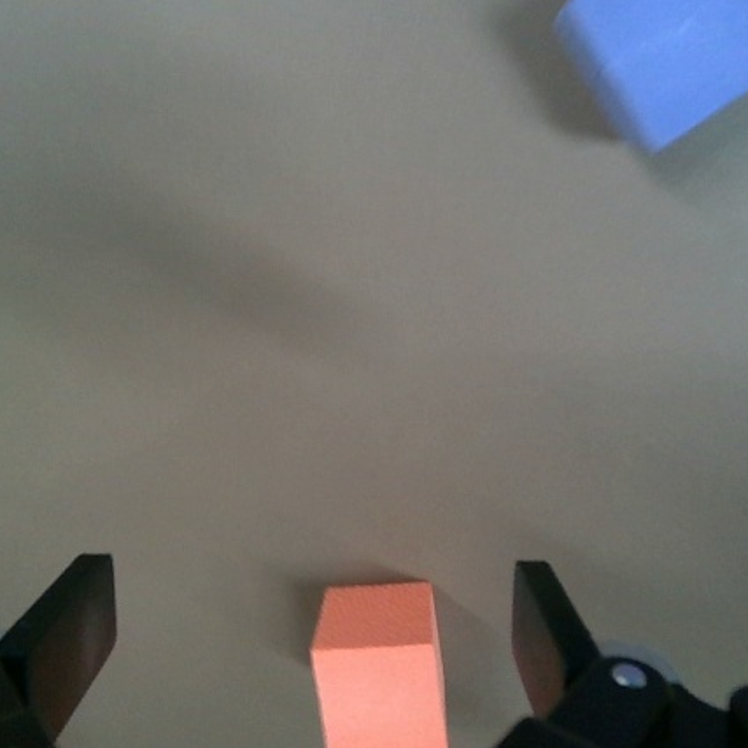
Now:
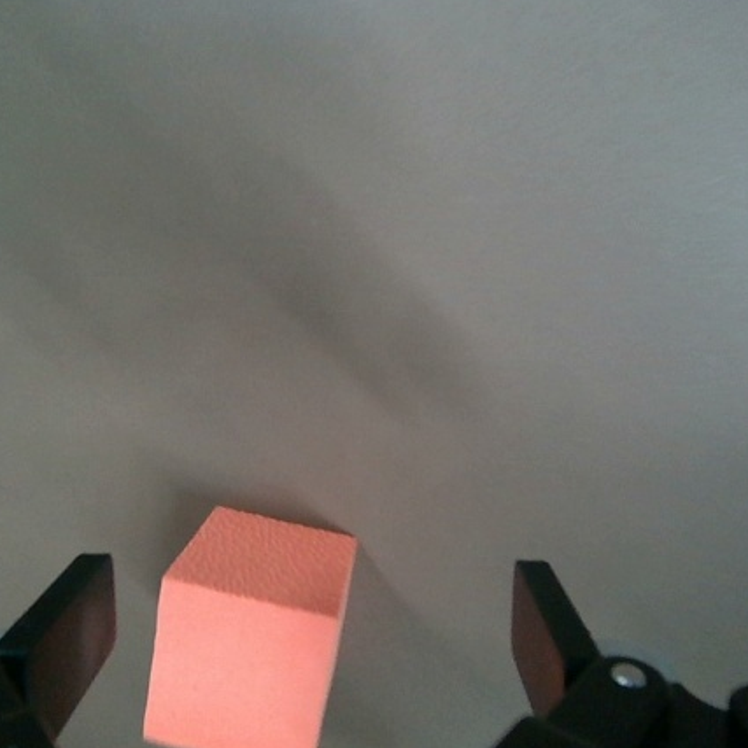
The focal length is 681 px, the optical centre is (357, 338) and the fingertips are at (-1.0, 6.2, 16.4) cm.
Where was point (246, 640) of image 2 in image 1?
[377, 676]
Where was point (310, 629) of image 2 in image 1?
[418, 659]
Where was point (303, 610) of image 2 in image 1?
[408, 645]
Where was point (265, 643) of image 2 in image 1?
[391, 674]
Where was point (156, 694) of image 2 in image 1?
[331, 732]
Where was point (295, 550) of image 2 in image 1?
[390, 604]
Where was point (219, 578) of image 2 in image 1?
[347, 640]
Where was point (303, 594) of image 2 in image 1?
[405, 634]
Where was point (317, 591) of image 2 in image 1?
[414, 628]
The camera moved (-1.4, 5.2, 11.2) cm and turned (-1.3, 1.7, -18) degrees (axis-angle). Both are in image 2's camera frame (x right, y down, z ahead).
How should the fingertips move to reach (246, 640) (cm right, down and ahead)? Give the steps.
In image 1: (377, 676)
Lens distortion: small, but there's too little parallax to triangulate reliably
Depth by eye ≈ 21.5 cm
Right of the camera = (x − centre x) × depth ÷ focal length = (246 − 357) × 21.5 ÷ 681 = -3.5 cm
Down from the camera = (y − centre y) × depth ÷ focal length = (640 − 338) × 21.5 ÷ 681 = 9.5 cm
Offset = (right, down, depth) − fingertips = (-3.5, 9.5, 21.5) − (-1.0, 6.2, 16.4) = (-2.5, 3.3, 5.1) cm
If I closed now, would that point be between the fingertips? no
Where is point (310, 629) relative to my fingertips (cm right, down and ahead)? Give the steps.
In image 1: (418, 659)
Lens distortion: small, but there's too little parallax to triangulate reliably
Depth by eye ≈ 21.1 cm
Right of the camera = (x − centre x) × depth ÷ focal length = (310 − 357) × 21.1 ÷ 681 = -1.5 cm
Down from the camera = (y − centre y) × depth ÷ focal length = (629 − 338) × 21.1 ÷ 681 = 9.0 cm
Offset = (right, down, depth) − fingertips = (-1.5, 9.0, 21.1) − (-1.0, 6.2, 16.4) = (-0.5, 2.8, 4.7) cm
If I closed now, would that point be between the fingertips? no
